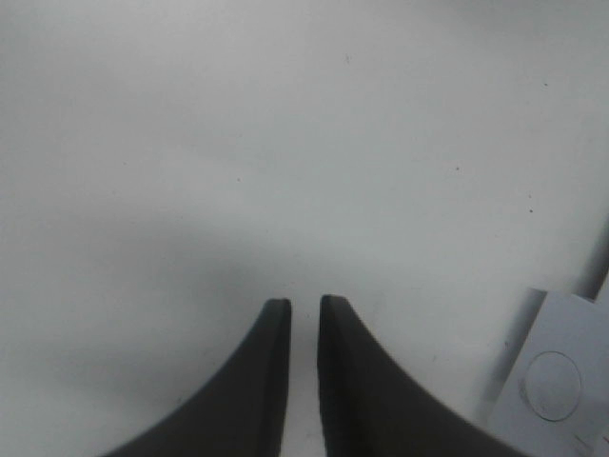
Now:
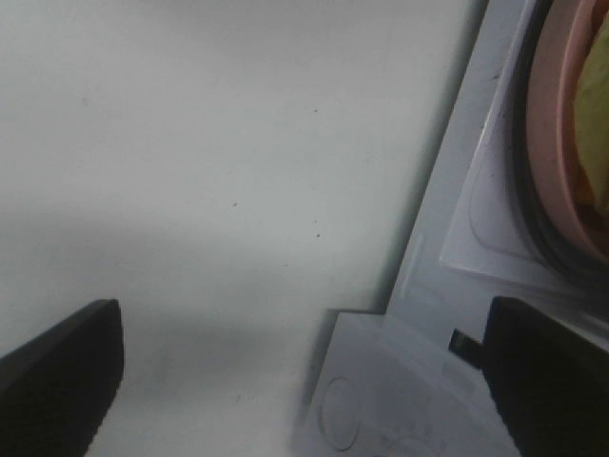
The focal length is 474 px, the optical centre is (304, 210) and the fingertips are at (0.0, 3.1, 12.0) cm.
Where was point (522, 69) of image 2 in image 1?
out of view
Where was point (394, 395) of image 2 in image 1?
out of view
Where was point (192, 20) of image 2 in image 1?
out of view
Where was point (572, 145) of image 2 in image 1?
out of view
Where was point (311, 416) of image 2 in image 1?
[508, 390]
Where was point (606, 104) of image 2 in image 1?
out of view
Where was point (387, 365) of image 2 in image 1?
out of view
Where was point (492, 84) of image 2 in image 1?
out of view
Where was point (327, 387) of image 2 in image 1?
[533, 361]
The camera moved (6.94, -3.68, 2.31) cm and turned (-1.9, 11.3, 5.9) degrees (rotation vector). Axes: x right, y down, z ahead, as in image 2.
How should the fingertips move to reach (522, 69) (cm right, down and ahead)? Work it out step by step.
Match in image 1: out of view, so can't triangulate
Estimated depth ≈ 26.4 cm
Right of the camera ≈ 12.0 cm
Down from the camera ≈ -7.7 cm
Offset = (right, down, depth) - fingertips = (12.0, -7.7, 26.4) - (0.0, 3.1, 12.0) = (12.0, -10.8, 14.4) cm
Would closing now pinch that exact spot? no
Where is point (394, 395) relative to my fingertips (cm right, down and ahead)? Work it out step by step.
Match in image 1: out of view, so can't triangulate
Estimated depth ≈ 23.1 cm
Right of the camera = (x - centre x) * depth / focal length = (394 - 304) * 23.1 / 474 = 4.4 cm
Down from the camera = (y - centre y) * depth / focal length = (395 - 210) * 23.1 / 474 = 9.0 cm
Offset = (right, down, depth) - fingertips = (4.4, 9.0, 23.1) - (0.0, 3.1, 12.0) = (4.4, 5.9, 11.1) cm
Would closing now pinch that exact spot? no
